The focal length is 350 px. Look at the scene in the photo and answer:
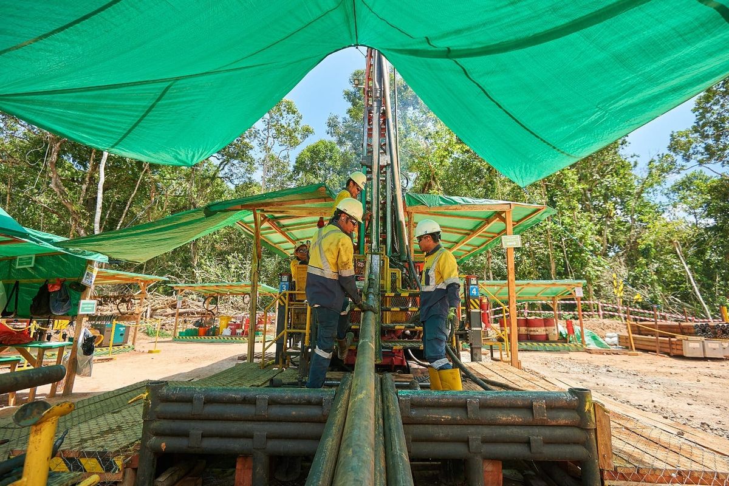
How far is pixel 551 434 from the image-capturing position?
2.21 meters

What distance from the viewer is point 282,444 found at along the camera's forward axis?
2242 millimetres

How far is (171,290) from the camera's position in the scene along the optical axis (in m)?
26.1

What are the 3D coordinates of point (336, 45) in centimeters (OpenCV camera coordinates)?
(-27, -193, 344)

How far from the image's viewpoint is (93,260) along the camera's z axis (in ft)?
23.3

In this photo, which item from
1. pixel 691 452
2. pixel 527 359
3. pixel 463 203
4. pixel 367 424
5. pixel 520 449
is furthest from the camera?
pixel 527 359

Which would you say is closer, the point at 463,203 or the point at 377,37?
the point at 377,37

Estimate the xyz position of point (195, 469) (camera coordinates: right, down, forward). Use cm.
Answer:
(-129, 173, 268)

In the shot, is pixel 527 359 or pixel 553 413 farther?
pixel 527 359

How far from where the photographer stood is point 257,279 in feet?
23.9

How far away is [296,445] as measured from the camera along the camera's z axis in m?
2.23

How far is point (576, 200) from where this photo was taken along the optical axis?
22.3 metres

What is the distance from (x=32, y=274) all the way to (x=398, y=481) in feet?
32.7

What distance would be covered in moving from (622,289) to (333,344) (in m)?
23.9

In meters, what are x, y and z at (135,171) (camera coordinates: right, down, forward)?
(-12.51, -3.90, 19.19)

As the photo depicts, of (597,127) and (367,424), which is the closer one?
(367,424)

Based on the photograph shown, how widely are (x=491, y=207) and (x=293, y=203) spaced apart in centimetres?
439

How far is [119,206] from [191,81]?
858 inches

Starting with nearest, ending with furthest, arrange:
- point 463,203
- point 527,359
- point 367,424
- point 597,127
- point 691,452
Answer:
point 367,424 → point 691,452 → point 597,127 → point 463,203 → point 527,359

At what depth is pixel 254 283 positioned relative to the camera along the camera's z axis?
23.4ft

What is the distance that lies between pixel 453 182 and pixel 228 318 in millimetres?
16832

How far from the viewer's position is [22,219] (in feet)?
64.8

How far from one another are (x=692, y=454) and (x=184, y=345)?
18.0 m
